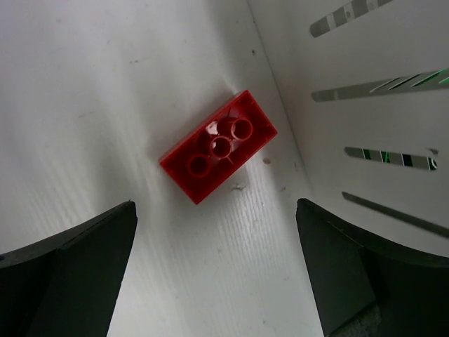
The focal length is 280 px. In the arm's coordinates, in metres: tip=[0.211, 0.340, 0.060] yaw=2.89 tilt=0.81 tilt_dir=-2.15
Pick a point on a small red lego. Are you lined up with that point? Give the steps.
Small red lego: pixel (236, 131)
Where the gripper would land if lowered vertically: (202, 194)
Offset right in the picture ≈ 0.016 m
Offset up in the picture ≈ 0.039 m
Picture right, in the arm's axes = (cos(yaw), sin(yaw)) = (cos(2.89), sin(2.89)) = (-0.969, 0.249)
Picture up, in the arm's axes = (-sin(yaw), cos(yaw)) = (-0.249, -0.969)
Move = offset right × picture right + offset up × picture up = 0.016 × (-0.969, 0.249) + 0.039 × (-0.249, -0.969) = (-0.025, -0.034) m
Target = tip + move = (0.211, 0.340) + (-0.025, -0.034) = (0.186, 0.306) m
Distance to move = √((-0.025)² + (-0.034)²) = 0.042 m
Lined up (within 0.02 m)? 0.042 ≥ 0.02, so no
